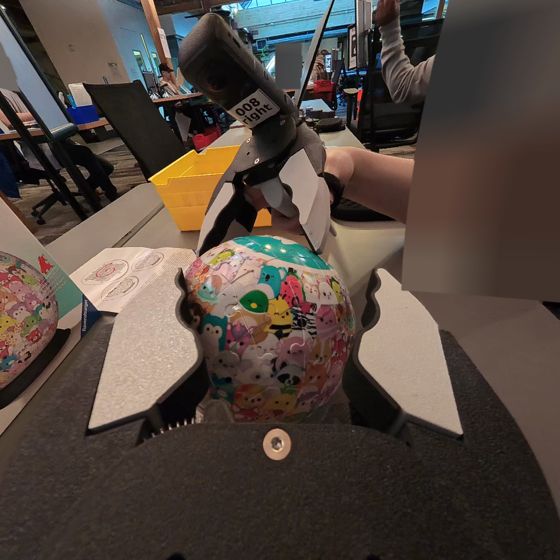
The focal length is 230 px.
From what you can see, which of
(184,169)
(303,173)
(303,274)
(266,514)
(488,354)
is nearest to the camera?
(266,514)

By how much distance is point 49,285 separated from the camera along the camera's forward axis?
0.237 m

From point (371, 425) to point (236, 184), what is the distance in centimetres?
22.4

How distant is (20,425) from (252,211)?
0.922 feet

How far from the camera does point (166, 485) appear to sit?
0.043 metres

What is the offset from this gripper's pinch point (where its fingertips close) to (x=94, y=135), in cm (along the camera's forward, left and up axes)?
(175.3, 150.0, 115.8)

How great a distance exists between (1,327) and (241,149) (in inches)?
10.39

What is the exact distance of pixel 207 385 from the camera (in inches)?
3.06

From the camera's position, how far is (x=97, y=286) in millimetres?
337

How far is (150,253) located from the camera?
0.400 m

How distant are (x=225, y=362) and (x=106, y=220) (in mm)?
599

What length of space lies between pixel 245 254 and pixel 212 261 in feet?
0.063

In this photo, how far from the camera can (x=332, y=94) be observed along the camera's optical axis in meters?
3.966

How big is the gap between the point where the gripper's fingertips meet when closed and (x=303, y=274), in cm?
2.5

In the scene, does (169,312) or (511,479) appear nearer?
(511,479)

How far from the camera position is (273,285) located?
0.377 feet

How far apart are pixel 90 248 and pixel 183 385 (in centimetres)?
50.7

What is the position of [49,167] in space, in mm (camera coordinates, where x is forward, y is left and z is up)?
(1475, 1445, 704)

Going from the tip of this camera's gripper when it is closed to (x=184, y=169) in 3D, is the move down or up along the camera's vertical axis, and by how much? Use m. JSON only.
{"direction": "up", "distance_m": 0.229}

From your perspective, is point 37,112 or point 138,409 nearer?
point 138,409

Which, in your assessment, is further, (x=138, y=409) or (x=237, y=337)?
(x=237, y=337)

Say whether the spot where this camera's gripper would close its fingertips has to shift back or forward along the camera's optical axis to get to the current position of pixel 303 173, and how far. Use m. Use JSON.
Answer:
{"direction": "forward", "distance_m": 0.032}

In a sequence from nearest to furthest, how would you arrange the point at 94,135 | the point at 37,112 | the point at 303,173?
the point at 303,173 → the point at 37,112 → the point at 94,135

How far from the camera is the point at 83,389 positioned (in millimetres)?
63

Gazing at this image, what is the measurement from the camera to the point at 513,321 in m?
0.230

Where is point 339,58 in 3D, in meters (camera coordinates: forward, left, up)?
(4.066, -1.022, 3.828)

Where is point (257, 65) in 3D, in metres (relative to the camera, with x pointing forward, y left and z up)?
(0.184, 0.017, 0.168)
